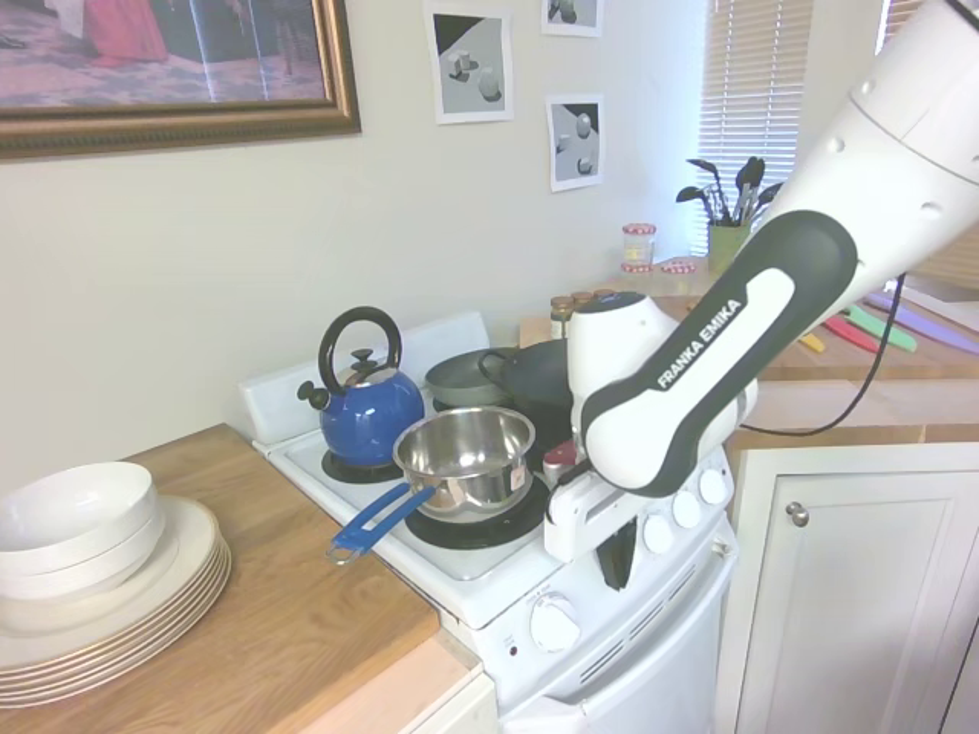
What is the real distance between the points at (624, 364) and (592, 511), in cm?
16.1
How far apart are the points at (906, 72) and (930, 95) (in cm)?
2.0
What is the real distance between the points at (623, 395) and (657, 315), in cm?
12.4
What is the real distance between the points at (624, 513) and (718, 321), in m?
0.313
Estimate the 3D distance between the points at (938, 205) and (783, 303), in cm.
9.5
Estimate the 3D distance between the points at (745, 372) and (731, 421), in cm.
11.2
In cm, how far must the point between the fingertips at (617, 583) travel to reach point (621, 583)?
1.7
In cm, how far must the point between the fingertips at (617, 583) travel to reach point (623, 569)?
3.1
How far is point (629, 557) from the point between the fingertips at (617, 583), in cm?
4.2
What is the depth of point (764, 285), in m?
0.376
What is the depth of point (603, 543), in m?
0.669
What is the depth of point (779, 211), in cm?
37.8
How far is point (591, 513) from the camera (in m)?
0.610
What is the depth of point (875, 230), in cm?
35.0
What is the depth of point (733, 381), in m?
0.402
